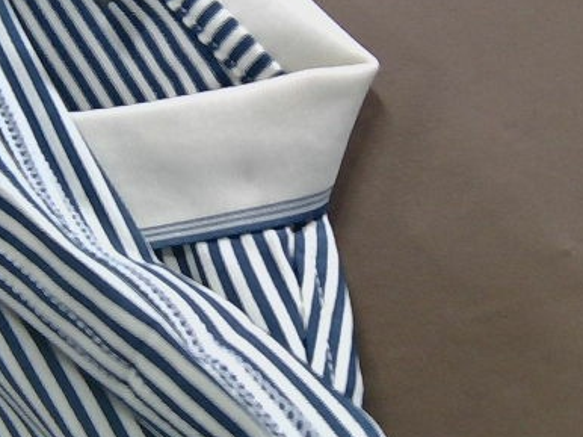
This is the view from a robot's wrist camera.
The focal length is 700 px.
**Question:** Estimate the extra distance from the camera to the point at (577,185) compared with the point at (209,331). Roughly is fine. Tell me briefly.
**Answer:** Around 0.03 m deeper.

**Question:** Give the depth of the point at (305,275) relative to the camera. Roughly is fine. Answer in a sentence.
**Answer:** The depth is 0.19 m.

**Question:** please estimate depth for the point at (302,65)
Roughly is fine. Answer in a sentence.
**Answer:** It's 0.20 m away.

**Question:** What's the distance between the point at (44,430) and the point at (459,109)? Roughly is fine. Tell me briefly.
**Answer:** Best guess: 0.14 m.

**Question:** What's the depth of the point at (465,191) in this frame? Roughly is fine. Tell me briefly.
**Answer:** Roughly 0.20 m.

